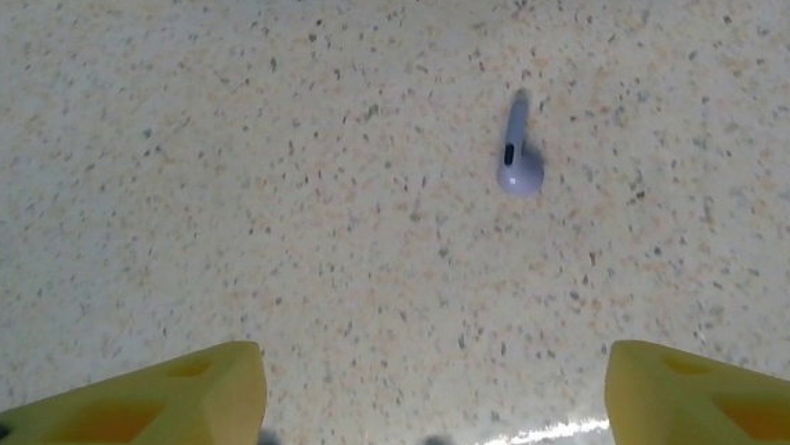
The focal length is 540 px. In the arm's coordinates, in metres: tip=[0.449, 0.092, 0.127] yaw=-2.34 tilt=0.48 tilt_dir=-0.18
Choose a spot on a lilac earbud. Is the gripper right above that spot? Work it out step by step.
Lilac earbud: pixel (521, 172)
Going straight down, the gripper lands at: (516, 240)
Offset right in the picture: about 0.003 m
Offset up in the picture: about 0.026 m
Picture right, in the arm's axes = (cos(yaw), sin(yaw)) = (cos(-2.34), sin(-2.34)) = (-0.696, -0.718)
Picture up, in the arm's axes = (-sin(yaw), cos(yaw)) = (0.718, -0.696)
Move = offset right * picture right + offset up * picture up = 0.003 * (-0.696, -0.718) + 0.026 * (0.718, -0.696) = (0.017, -0.020) m
Target = tip + move = (0.449, 0.092) + (0.017, -0.020) = (0.466, 0.072) m
Length of the move = sqrt(0.017^2 + (-0.020)^2) = 0.026 m
Lined up (within 0.02 m)? 0.026 >= 0.02, so no
